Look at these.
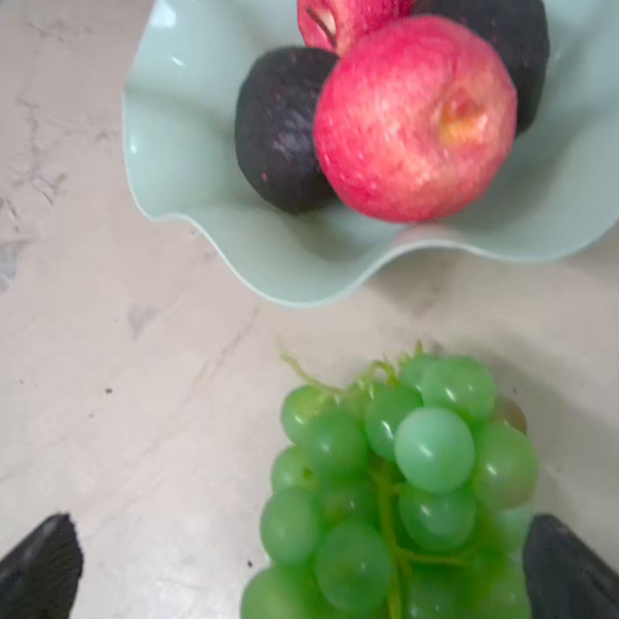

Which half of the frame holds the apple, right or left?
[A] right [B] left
A

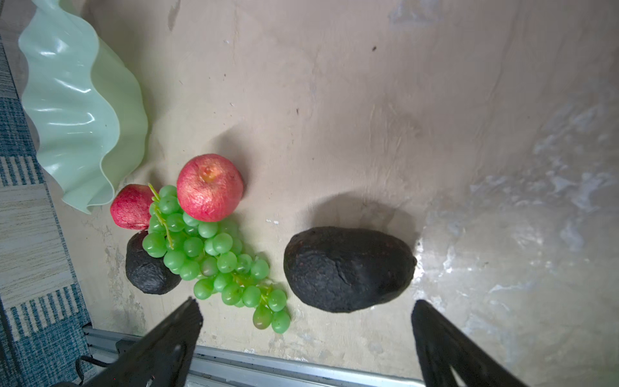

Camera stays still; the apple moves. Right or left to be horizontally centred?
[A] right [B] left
A

